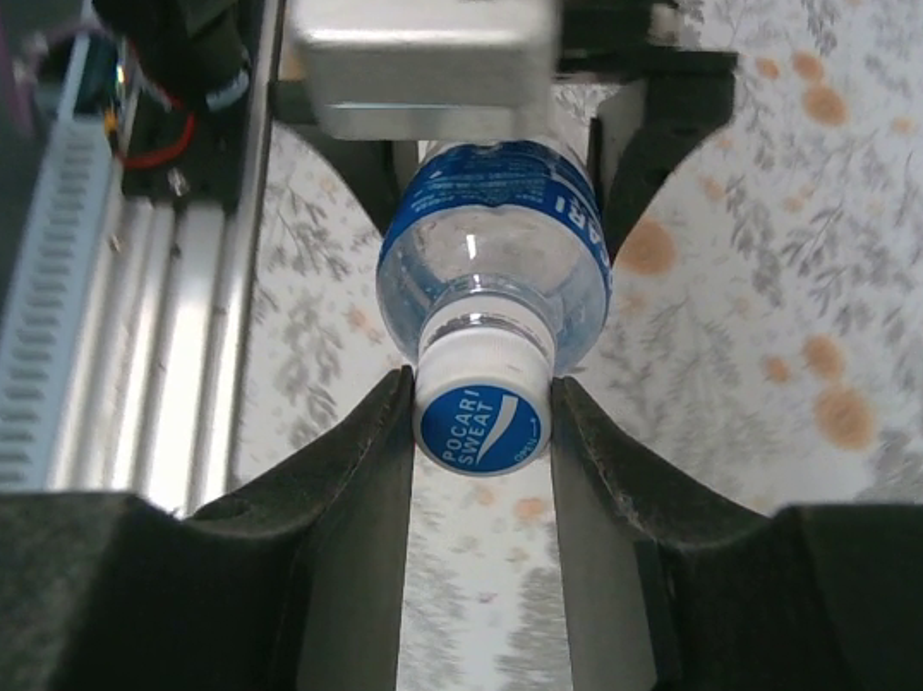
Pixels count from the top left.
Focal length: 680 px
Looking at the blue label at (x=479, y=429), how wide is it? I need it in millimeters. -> 24 mm.
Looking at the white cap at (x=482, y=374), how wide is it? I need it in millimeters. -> 28 mm.
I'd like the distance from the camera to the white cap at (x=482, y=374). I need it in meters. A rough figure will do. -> 0.13 m.
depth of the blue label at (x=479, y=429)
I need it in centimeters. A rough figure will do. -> 14 cm.
